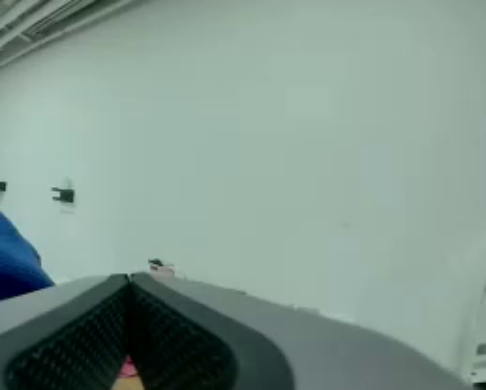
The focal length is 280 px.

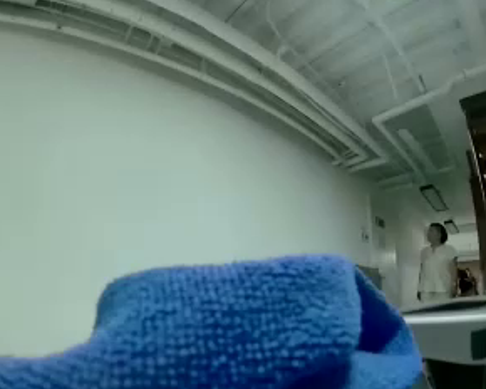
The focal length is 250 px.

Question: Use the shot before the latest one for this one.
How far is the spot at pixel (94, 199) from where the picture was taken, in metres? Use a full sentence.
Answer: The camera is separated from the spot at pixel (94, 199) by 1.76 meters.

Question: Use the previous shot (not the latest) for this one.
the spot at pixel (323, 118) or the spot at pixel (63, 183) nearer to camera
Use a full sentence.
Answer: Of the spot at pixel (323, 118) and the spot at pixel (63, 183), nearest the camera position is the spot at pixel (323, 118).

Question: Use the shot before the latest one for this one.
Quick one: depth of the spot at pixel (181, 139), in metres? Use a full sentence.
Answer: The distance from the camera to the spot at pixel (181, 139) is 1.56 meters.

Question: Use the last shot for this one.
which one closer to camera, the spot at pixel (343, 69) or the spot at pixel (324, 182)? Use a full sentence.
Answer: Of the spot at pixel (343, 69) and the spot at pixel (324, 182), the shallower in depth is the spot at pixel (343, 69).

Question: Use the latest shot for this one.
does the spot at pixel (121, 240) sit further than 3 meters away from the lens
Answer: No

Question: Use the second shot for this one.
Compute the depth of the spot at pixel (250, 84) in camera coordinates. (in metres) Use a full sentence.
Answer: From where the picture was taken, the spot at pixel (250, 84) is about 1.99 meters away.

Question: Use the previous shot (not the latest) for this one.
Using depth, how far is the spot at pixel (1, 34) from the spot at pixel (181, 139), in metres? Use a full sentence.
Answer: Measured in 3D, the distance from the spot at pixel (1, 34) to the spot at pixel (181, 139) is 2.49 meters.

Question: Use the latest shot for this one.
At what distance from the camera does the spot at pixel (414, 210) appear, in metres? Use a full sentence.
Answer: The scene depth at the spot at pixel (414, 210) is 3.79 meters.

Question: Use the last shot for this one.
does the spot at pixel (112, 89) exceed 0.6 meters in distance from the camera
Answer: Yes

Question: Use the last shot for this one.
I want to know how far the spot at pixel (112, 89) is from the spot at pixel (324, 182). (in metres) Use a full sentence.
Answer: The spot at pixel (112, 89) and the spot at pixel (324, 182) are 2.05 meters apart.

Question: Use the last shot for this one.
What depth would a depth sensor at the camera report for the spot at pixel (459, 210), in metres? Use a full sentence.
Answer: The z-distance from the camera to the spot at pixel (459, 210) is 3.45 meters.

